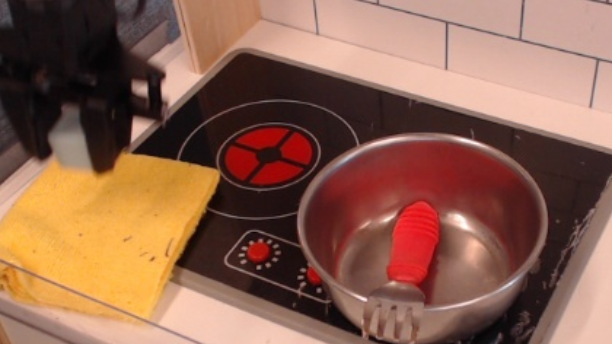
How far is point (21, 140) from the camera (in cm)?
45.4
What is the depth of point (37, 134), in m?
0.455
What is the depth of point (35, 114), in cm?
44.9
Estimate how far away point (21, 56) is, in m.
0.418
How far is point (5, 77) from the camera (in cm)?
43.0
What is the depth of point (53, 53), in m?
0.412
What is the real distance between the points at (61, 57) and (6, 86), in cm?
3.9
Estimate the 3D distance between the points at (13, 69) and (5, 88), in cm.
1.0
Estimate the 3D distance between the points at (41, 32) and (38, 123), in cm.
6.5
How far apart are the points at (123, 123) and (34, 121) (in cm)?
4.6
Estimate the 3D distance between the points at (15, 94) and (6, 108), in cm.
1.3
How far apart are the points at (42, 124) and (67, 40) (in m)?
0.071
